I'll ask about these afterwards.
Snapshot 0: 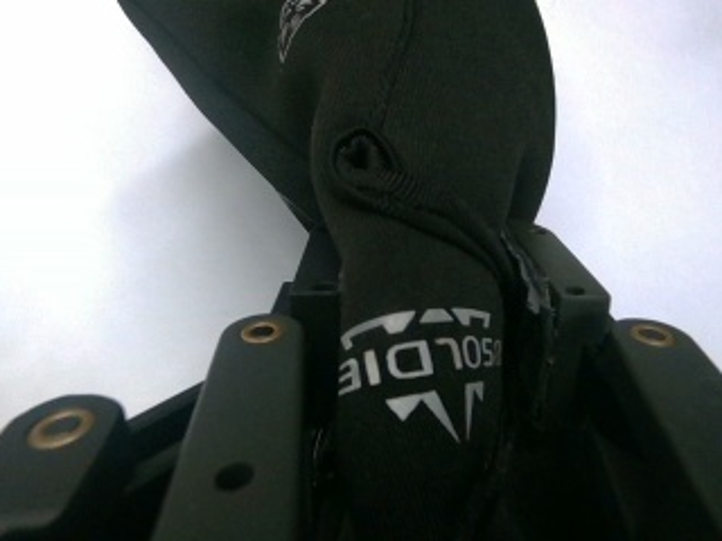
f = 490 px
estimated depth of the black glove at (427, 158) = 83 mm.
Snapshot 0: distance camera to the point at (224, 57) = 120 mm.
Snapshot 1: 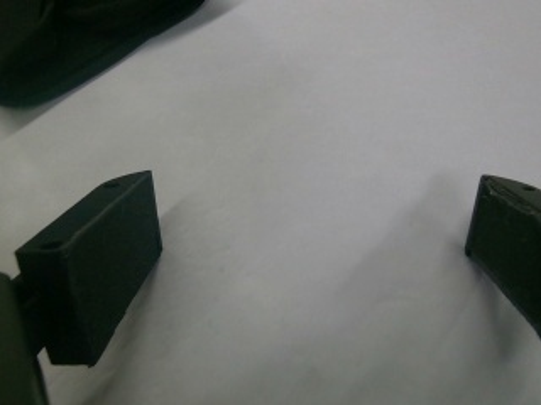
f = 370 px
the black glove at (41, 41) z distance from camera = 117 mm.
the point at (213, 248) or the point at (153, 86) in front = The point at (213, 248).
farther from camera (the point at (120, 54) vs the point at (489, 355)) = The point at (120, 54).
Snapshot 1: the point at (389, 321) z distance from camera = 92 mm.
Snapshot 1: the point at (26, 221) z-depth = 106 mm.
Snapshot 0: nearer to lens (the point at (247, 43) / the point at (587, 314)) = The point at (587, 314).
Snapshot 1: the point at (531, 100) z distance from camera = 122 mm.
